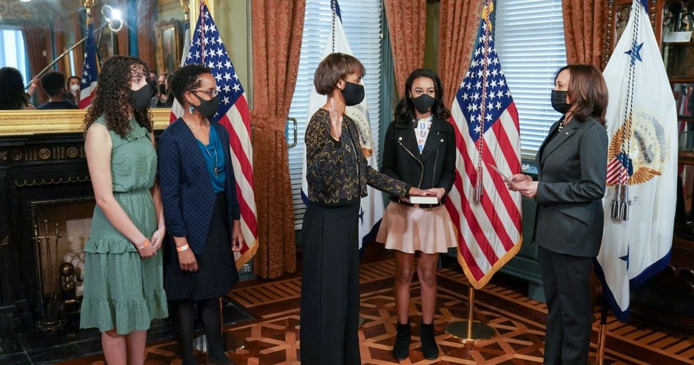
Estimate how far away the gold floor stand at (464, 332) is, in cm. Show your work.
Edges: (445, 330), (495, 331)
Actual size ≈ 31.6 cm
Apparent size = sqrt((495 - 445)^2 + (331 - 330)^2) = 50 px
Focal length ≈ 610 px
Depth = focal length * actual size / apparent size = 610 * 31.6 / 50 = 385.5 cm
